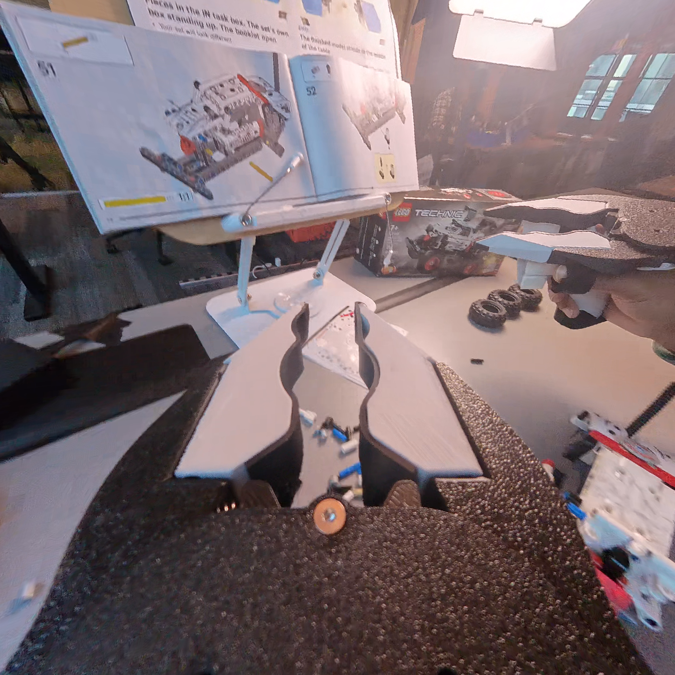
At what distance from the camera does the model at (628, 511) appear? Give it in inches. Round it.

Maybe 7 inches.

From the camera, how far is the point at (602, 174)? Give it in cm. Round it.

About 209 centimetres from the camera.

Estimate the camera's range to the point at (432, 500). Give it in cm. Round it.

Somewhere near 6 centimetres.

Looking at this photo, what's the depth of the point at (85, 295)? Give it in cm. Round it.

Roughly 152 centimetres.

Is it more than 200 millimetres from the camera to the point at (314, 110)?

yep

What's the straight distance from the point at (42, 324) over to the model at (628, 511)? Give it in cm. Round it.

It's about 192 centimetres.

